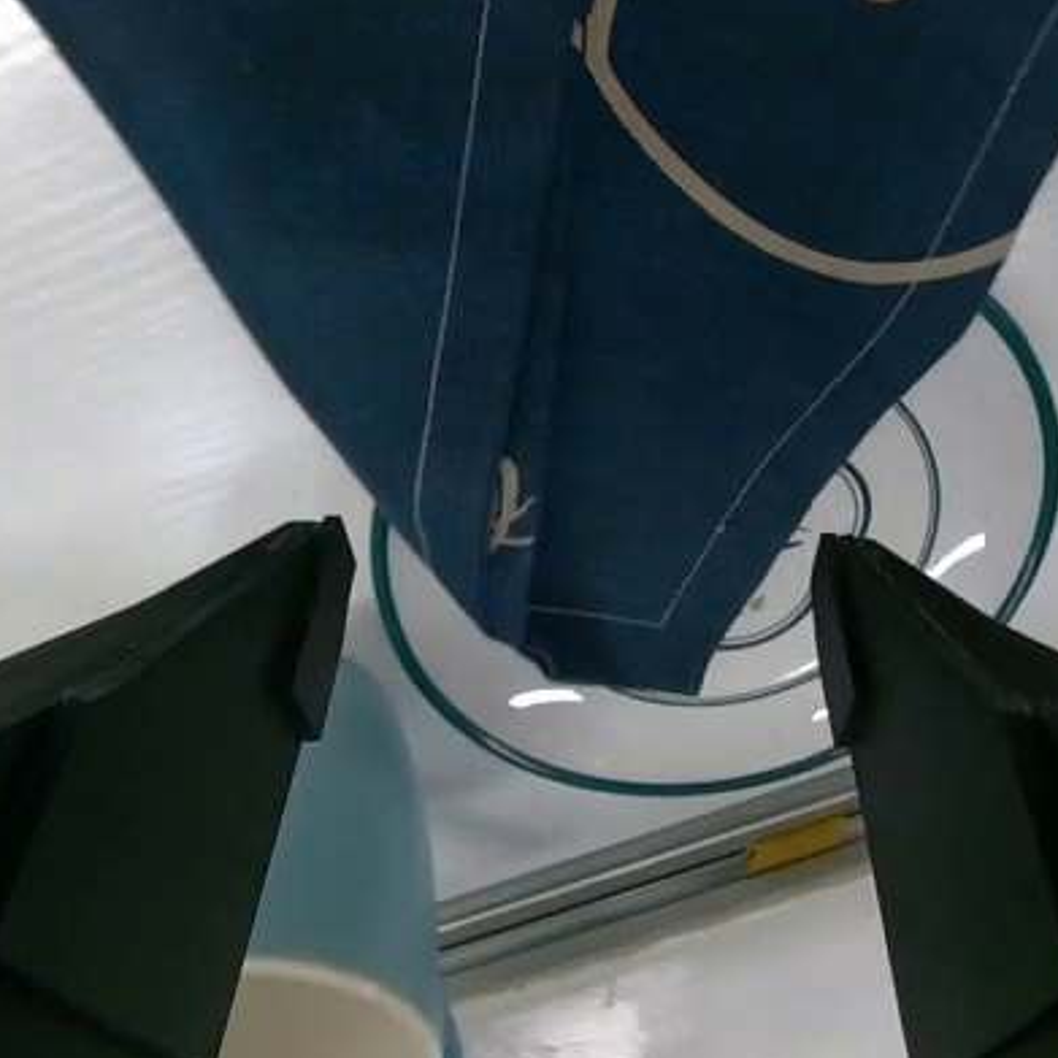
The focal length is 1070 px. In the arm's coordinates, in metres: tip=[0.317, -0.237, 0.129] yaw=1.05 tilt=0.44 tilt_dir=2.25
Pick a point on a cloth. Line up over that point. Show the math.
Cloth: at (602, 125)
Where the gripper would land: (527, 343)
Error right in the image ≈ 0.019 m
Error up in the image ≈ 0.039 m
Image right, in the arm's axes = (cos(yaw), sin(yaw)) = (cos(1.05), sin(1.05)) = (0.498, 0.867)
Image up, in the arm's axes = (-sin(yaw), cos(yaw)) = (-0.867, 0.498)
Move = error right × image right + error up × image up = 0.019 × (0.498, 0.867) + 0.039 × (-0.867, 0.498) = (-0.024, 0.036) m
New position = tip + move = (0.317, -0.237) + (-0.024, 0.036) = (0.293, -0.201) m
Distance to move = √((-0.024)² + 0.036²) = 0.043 m
Lined up before the move (within 0.02 m)? 0.043 ≥ 0.02, so no
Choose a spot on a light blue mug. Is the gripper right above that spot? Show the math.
Light blue mug: at (342, 994)
Where the gripper would land: (527, 343)
Error right in the image ≈ -0.046 m
Error up in the image ≈ -0.114 m
Image right, in the arm's axes = (cos(yaw), sin(yaw)) = (cos(1.05), sin(1.05)) = (0.498, 0.867)
Image up, in the arm's axes = (-sin(yaw), cos(yaw)) = (-0.867, 0.498)
Move = error right × image right + error up × image up = -0.046 × (0.498, 0.867) + (-0.114) × (-0.867, 0.498) = (0.076, -0.097) m
New position = tip + move = (0.317, -0.237) + (0.076, -0.097) = (0.393, -0.334) m
Distance to move = √(0.076² + (-0.097)²) = 0.123 m
Lined up (within 0.02 m)? 0.123 ≥ 0.02, so no
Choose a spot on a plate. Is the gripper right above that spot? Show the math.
Plate: at (951, 480)
Where the gripper would land: (527, 343)
Error right in the image ≈ 0.118 m
Error up in the image ≈ -0.061 m
Image right, in the arm's axes = (cos(yaw), sin(yaw)) = (cos(1.05), sin(1.05)) = (0.498, 0.867)
Image up, in the arm's axes = (-sin(yaw), cos(yaw)) = (-0.867, 0.498)
Move = error right × image right + error up × image up = 0.118 × (0.498, 0.867) + (-0.061) × (-0.867, 0.498) = (0.112, 0.072) m
New position = tip + move = (0.317, -0.237) + (0.112, 0.072) = (0.429, -0.165) m
Distance to move = √(0.112² + 0.072²) = 0.133 m
Lined up (within 0.02 m)? 0.133 ≥ 0.02, so no
